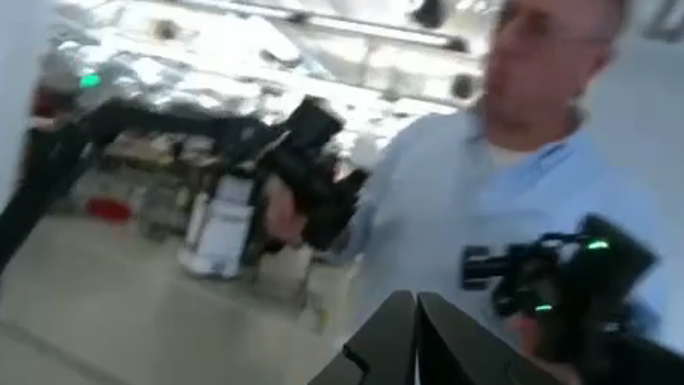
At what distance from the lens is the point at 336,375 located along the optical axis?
0.212 ft

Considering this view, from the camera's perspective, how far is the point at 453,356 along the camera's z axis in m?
0.07

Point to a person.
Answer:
[534, 208]

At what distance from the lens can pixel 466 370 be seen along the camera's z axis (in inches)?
2.59

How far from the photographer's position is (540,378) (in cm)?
6.3

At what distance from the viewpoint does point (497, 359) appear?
0.226ft

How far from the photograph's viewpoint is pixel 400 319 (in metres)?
0.09
